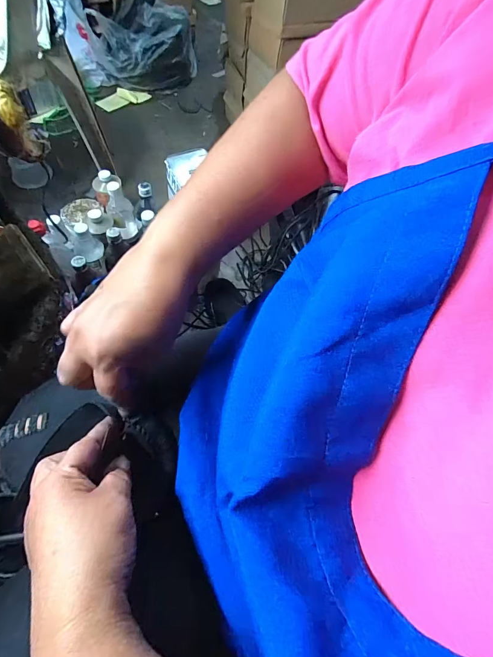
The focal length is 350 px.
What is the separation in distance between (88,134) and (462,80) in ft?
3.17

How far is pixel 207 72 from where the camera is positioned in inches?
55.32

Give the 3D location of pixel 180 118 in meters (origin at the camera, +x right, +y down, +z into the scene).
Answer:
(-0.250, -0.790, 1.199)

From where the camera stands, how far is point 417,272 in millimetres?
141

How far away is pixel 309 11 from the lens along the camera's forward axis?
811 mm

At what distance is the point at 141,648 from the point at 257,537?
99 millimetres

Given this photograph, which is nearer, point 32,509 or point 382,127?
point 382,127

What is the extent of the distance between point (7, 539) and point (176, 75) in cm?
155.8

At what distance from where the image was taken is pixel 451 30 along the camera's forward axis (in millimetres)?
148

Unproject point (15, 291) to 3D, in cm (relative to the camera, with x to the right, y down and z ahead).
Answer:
(-33.8, -5.8, 48.0)

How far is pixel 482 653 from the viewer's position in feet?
0.41

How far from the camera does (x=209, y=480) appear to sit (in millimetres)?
282

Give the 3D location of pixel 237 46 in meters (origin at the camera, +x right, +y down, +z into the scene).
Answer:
(-0.033, -0.904, 1.015)

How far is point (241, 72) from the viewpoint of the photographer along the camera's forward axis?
100.3cm

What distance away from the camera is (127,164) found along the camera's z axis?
1178mm

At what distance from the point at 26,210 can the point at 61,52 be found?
1.490 ft

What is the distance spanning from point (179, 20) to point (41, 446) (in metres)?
1.55

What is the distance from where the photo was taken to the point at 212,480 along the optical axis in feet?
0.93

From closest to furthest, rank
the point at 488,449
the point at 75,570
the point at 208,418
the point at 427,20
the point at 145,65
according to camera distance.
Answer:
the point at 488,449, the point at 427,20, the point at 75,570, the point at 208,418, the point at 145,65

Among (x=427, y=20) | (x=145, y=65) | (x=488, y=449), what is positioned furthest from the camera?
(x=145, y=65)

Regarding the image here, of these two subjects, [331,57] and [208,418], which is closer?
[331,57]

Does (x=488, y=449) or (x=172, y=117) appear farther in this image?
(x=172, y=117)

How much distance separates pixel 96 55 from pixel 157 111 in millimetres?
336
